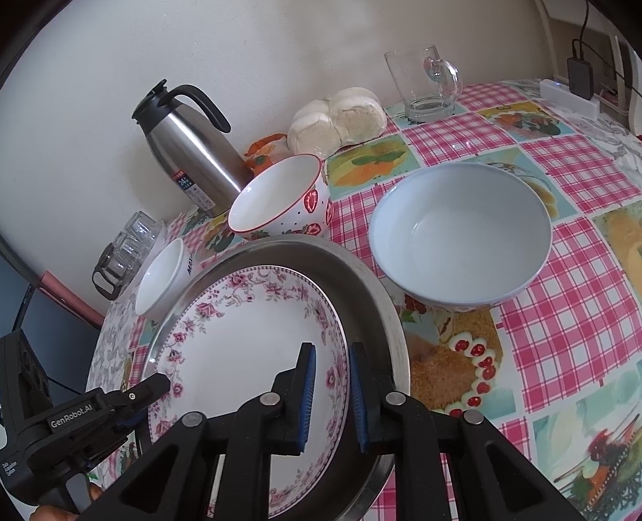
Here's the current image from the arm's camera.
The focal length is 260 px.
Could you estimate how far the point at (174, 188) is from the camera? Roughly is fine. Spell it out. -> Twenty-three inches
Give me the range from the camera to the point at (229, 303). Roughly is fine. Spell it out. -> Eight inches
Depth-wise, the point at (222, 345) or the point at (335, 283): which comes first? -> The point at (335, 283)
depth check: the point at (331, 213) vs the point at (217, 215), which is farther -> The point at (217, 215)
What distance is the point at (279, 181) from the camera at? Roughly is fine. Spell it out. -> Twelve inches
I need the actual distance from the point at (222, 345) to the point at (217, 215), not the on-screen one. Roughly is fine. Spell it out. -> Thirteen inches
